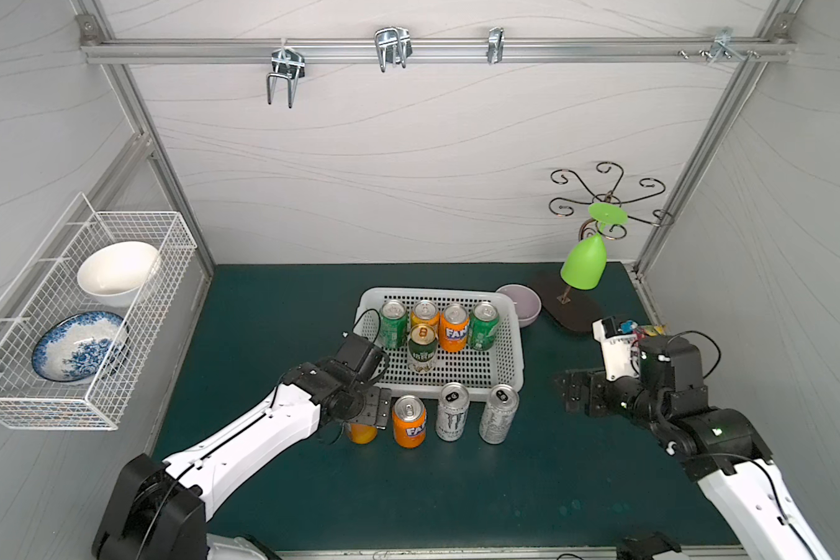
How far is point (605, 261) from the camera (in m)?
0.958
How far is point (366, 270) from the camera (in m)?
1.246
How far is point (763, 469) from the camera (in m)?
0.475
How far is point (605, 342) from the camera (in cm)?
67.1
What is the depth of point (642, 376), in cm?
57.9
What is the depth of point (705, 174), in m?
1.036
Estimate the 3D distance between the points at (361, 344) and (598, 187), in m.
0.637
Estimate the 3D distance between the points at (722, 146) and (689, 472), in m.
0.792
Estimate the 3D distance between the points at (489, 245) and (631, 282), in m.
0.396
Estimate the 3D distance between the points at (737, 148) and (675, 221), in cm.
21.8
